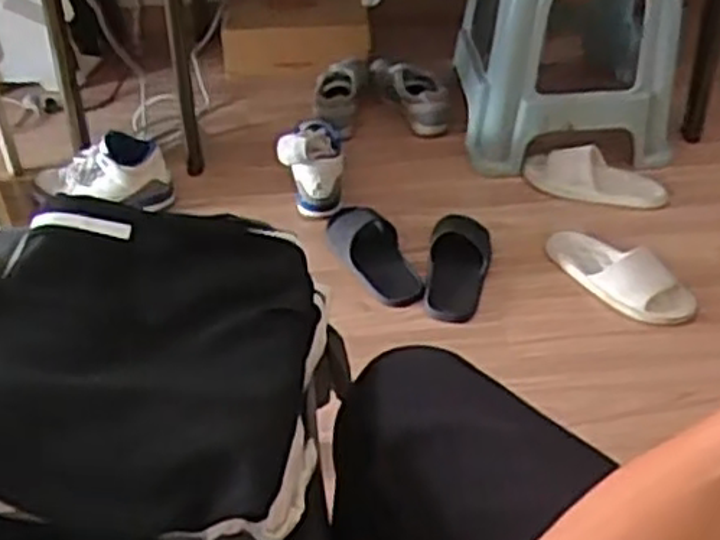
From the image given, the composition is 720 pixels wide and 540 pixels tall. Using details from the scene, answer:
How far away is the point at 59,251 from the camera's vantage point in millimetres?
720

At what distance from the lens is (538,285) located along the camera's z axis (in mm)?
1516

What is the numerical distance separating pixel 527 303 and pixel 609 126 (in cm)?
44.7

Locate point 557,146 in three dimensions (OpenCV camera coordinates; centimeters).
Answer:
(38.3, -23.9, 172.9)

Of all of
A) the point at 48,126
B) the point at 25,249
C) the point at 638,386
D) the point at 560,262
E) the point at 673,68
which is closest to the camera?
the point at 25,249

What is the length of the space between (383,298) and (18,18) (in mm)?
1148

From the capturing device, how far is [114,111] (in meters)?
2.059

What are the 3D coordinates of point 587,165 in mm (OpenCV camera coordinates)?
(440, -202, 1724)

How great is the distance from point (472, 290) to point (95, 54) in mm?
1058

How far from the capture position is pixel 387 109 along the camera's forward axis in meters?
1.915

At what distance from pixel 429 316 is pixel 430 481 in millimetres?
860

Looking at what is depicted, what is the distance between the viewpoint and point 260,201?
5.674 feet

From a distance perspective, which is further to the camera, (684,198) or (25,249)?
(684,198)

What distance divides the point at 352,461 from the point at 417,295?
2.648ft

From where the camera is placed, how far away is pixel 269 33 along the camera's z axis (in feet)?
6.415

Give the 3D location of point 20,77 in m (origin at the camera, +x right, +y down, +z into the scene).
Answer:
(-0.813, -0.462, 2.078)

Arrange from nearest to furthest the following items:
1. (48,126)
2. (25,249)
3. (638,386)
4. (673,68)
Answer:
(25,249), (638,386), (673,68), (48,126)

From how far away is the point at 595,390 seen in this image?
1.346m

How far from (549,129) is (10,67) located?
4.142 ft

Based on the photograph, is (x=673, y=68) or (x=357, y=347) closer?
(x=357, y=347)

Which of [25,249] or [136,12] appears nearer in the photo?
[25,249]

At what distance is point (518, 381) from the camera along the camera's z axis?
1.358 m

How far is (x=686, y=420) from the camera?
4.265 ft
